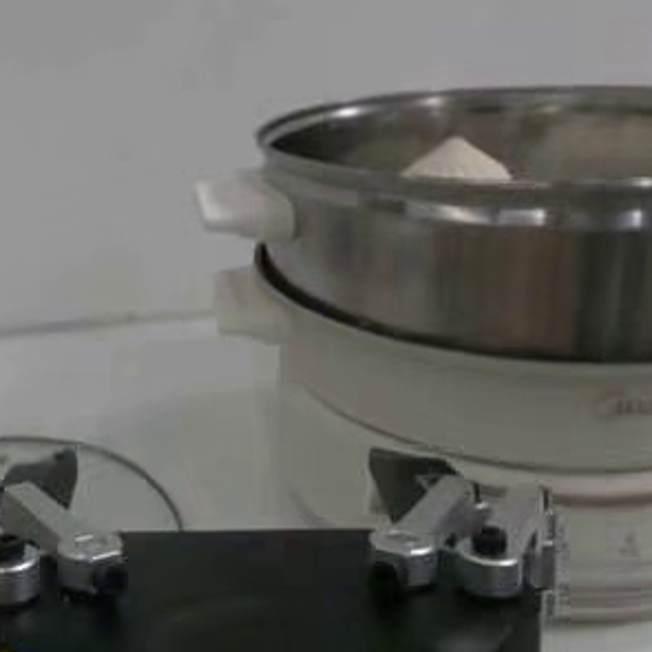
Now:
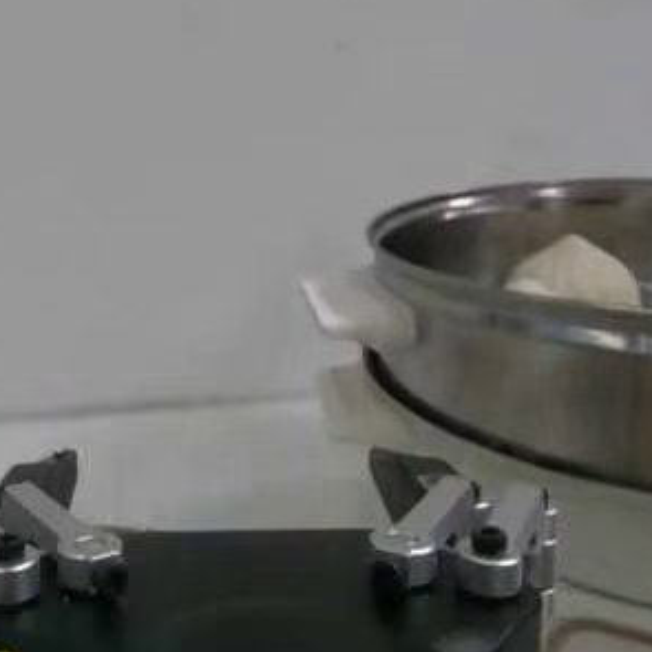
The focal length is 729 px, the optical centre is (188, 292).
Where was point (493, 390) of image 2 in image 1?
[367, 272]
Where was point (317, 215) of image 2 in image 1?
[224, 132]
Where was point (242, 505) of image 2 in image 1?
[151, 413]
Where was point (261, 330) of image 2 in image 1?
[173, 248]
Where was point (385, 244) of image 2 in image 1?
[276, 145]
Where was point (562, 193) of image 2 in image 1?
[443, 102]
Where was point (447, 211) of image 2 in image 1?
[337, 120]
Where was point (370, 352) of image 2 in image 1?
[261, 251]
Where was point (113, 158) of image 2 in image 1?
[16, 74]
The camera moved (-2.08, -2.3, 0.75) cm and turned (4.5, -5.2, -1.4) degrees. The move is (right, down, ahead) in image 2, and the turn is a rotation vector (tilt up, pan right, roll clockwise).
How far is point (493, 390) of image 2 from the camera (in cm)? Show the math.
Match in image 1: (367, 272)
Lens distortion: small
Corrected for the turn = (367, 272) rotated by (-4.5, 5.2, 1.4) degrees = (439, 335)
Shift in y = 335 − 390 = -55 px
Pixels from centre = 335 − 292 = 43 px
Depth = (focal length × move down − pixels from centre × move ahead) ÷ shift = (729 × (-2.3) − 43 × 0.75) ÷ (-55) = (-1676.7 − 32.25) ÷ (-55) = -1708.95 ÷ (-55) = 31.1 cm
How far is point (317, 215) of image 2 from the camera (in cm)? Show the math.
Match in image 1: (224, 132)
Lens distortion: small
Corrected for the turn = (224, 132) rotated by (-4.5, 5.2, 1.4) degrees = (293, 192)
Shift in x = 293 − 317 = -24 px
Pixels from centre = 293 − 188 = 105 px
Depth = (focal length × move right − pixels from centre × move ahead) ÷ shift = (729 × (-2.08) − 105 × 0.75) ÷ (-24) = (-1516.32 − 78.75) ÷ (-24) = -1595.07 ÷ (-24) = 66.5 cm
